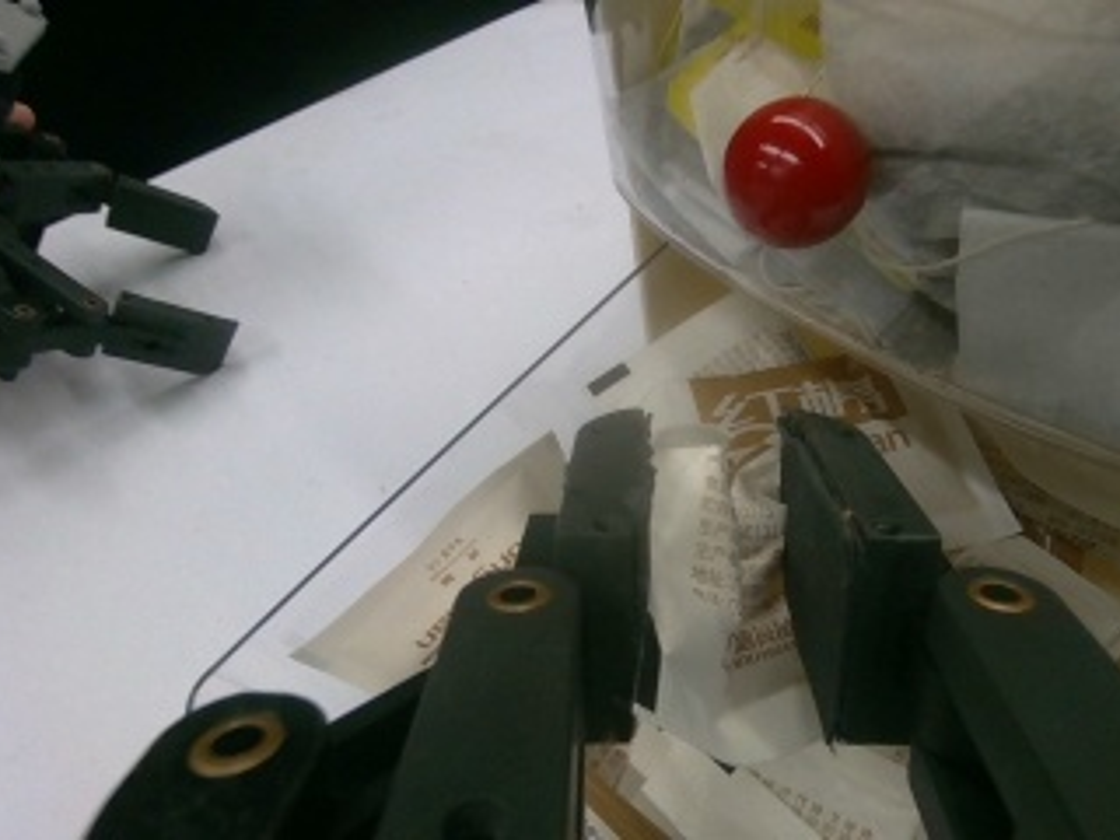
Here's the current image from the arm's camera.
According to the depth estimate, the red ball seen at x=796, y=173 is 8.6 centimeters from the camera.
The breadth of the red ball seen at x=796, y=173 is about 1.6 centimeters.
